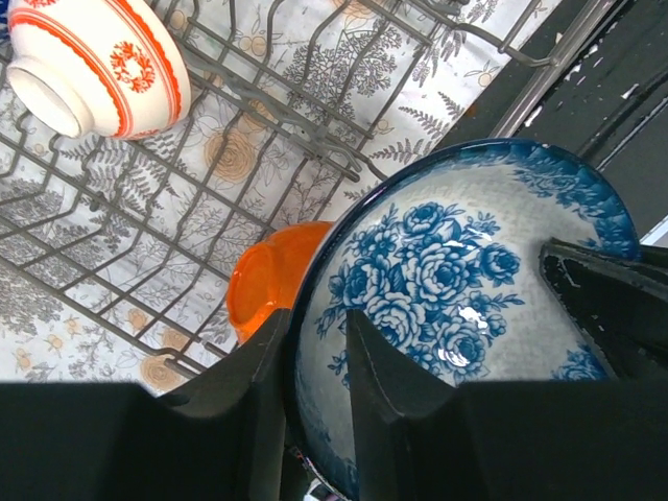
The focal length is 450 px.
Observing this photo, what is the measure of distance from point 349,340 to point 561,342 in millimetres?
90

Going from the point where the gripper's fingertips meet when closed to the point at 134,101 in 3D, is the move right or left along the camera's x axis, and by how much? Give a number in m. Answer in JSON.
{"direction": "left", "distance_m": 0.111}

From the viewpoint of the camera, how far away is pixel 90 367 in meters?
0.422

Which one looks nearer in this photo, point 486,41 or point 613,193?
point 613,193

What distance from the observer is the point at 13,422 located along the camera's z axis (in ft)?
0.105

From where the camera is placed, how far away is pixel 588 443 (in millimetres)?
32

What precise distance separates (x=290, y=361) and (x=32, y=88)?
0.772ft

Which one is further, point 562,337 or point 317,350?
point 562,337

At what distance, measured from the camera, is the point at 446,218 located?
5.85 inches

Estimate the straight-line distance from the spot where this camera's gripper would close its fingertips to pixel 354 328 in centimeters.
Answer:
3.1

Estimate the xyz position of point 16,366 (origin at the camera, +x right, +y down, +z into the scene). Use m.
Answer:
(-0.314, 0.115, 0.433)

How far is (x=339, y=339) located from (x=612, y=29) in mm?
278

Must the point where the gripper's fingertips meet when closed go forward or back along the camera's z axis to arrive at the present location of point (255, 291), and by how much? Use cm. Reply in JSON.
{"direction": "forward", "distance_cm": 11.8}

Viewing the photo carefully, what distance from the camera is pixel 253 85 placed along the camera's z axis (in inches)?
12.45

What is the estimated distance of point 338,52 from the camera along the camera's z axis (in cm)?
30.7

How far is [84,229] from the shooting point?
0.375 meters

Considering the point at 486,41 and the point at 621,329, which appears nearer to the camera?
the point at 621,329

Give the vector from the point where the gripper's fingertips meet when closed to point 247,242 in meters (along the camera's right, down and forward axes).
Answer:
(-0.065, -0.027, 0.212)

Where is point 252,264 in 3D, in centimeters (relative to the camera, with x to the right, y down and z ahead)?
(-5.2, 0.9, 28.2)

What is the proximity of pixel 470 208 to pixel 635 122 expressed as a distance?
22.8 centimetres

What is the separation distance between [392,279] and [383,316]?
0.013 meters

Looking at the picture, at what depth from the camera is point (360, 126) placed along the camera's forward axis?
0.321m

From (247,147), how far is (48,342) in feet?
0.911

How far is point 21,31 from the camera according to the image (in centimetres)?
23.8

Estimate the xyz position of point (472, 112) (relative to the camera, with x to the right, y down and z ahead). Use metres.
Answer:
(0.095, -0.095, 0.311)

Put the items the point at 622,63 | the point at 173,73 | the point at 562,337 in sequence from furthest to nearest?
the point at 622,63 → the point at 173,73 → the point at 562,337

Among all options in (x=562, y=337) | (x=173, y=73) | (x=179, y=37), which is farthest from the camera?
(x=179, y=37)
